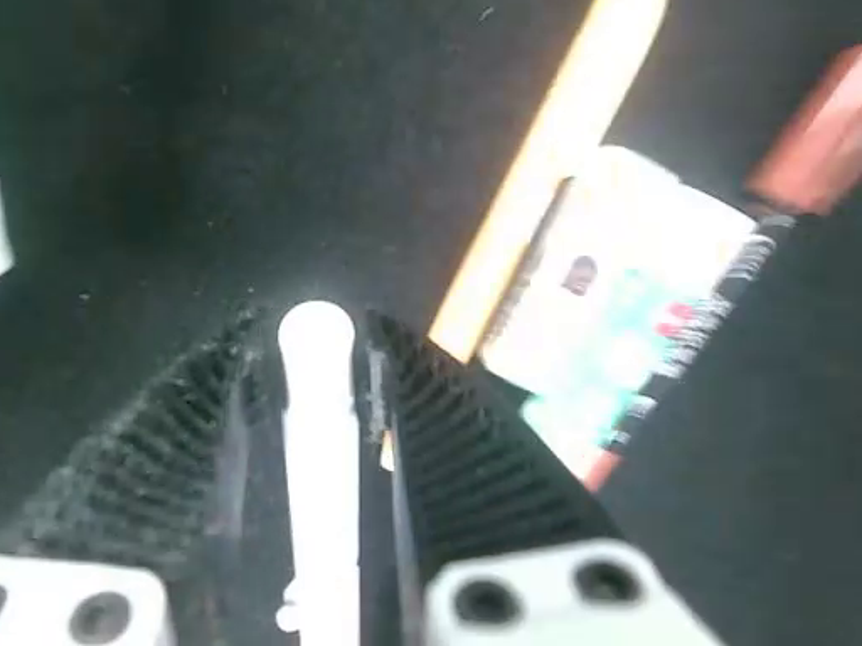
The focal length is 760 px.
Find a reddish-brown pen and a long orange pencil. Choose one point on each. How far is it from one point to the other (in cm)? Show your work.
Reddish-brown pen: at (832, 116), depth ≈ 20.2 cm
Long orange pencil: at (571, 125), depth ≈ 19.7 cm
Difference across the image ≈ 7.0 cm
Depth difference = 20.2 - 19.7 = 0.5 cm
Straight-line distance = √(difference across the image² + depth difference²) = √(7.0² + 0.5²) = 7.0 cm
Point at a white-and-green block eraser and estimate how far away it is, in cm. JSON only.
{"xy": [613, 295], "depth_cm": 20.5}
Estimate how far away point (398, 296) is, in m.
0.203
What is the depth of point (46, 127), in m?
0.189
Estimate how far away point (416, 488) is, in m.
0.093
